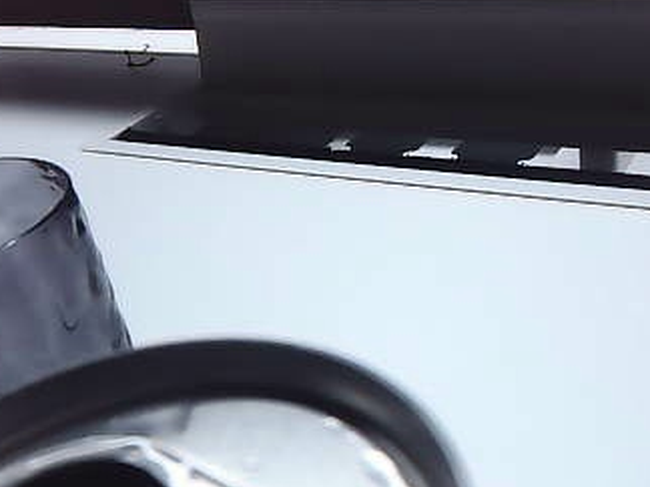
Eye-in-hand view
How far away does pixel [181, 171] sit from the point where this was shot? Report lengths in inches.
about 20.3 in

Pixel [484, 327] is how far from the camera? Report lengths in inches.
about 13.0 in

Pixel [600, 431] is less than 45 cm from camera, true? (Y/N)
Y

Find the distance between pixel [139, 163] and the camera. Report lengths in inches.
about 21.1 in

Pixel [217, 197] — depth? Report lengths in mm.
about 475 mm

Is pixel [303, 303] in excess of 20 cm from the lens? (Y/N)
Y

